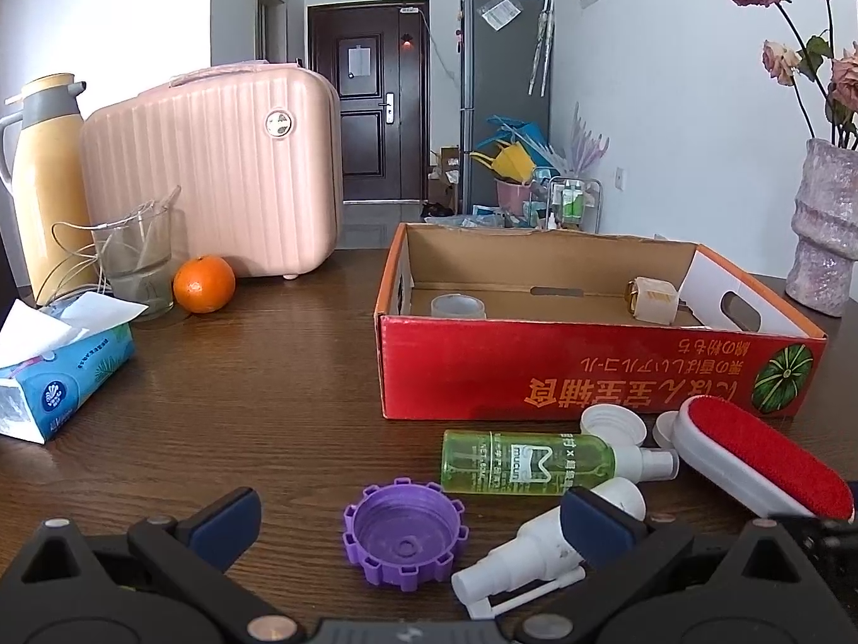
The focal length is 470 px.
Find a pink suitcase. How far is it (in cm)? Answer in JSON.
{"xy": [248, 138], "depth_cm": 41.4}
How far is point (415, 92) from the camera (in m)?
3.987
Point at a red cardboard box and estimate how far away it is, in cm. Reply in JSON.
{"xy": [559, 345], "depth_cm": 25.7}
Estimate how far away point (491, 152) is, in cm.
262.4
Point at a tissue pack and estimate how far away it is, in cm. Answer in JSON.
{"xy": [27, 400], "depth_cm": 24.3}
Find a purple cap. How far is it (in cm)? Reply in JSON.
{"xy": [405, 533], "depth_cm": 20.6}
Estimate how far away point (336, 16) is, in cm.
355.2
